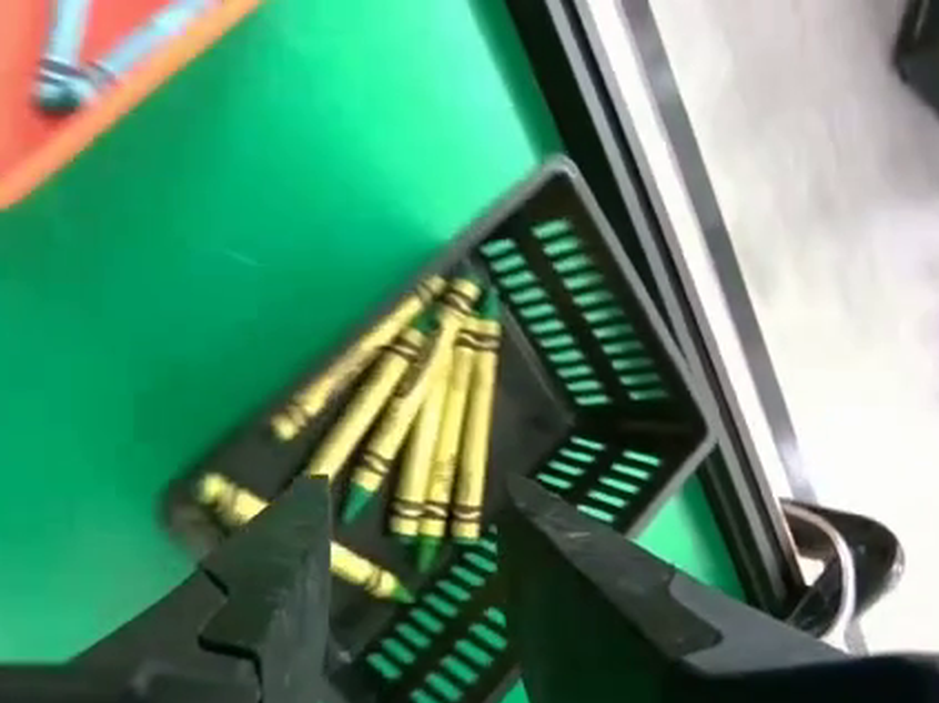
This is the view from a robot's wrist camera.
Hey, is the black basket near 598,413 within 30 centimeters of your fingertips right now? yes
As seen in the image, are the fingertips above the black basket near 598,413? no
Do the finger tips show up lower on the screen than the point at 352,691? no
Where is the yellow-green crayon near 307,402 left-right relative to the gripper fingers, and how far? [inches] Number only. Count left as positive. +1.0
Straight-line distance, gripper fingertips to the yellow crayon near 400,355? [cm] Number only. 13.5
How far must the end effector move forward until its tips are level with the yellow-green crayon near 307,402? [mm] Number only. 93
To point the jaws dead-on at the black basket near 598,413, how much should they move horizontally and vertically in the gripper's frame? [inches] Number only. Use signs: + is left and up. -3.0, -1.8
